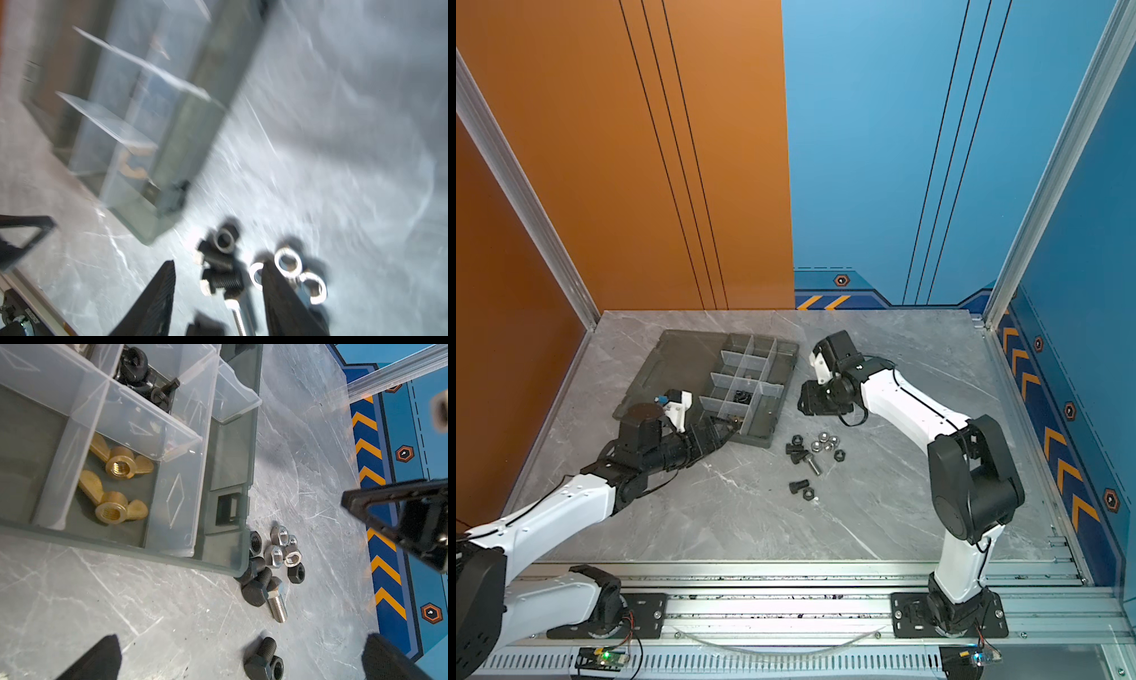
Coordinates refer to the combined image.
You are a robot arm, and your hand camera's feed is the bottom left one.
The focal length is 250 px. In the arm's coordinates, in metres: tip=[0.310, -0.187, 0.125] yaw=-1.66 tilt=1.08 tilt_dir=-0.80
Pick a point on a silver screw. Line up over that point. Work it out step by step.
Silver screw: at (276, 604)
Spot straight below the gripper: (104, 621)
Error right in the image ≈ 0.178 m
Error up in the image ≈ -0.002 m
Image right, in the arm's axes = (cos(yaw), sin(yaw)) = (cos(-1.66), sin(-1.66)) = (-0.089, -0.996)
Image up, in the arm's axes = (-sin(yaw), cos(yaw)) = (0.996, -0.089)
Move = error right · image right + error up · image up = 0.178 · (-0.089, -0.996) + (-0.002) · (0.996, -0.089) = (-0.018, -0.177) m
Goal = tip + move = (0.310, -0.187) + (-0.018, -0.177) = (0.292, -0.364) m
Length of the move = √((-0.018)² + (-0.177)²) = 0.178 m
Lined up already (within 0.02 m)? 0.178 ≥ 0.02, so no
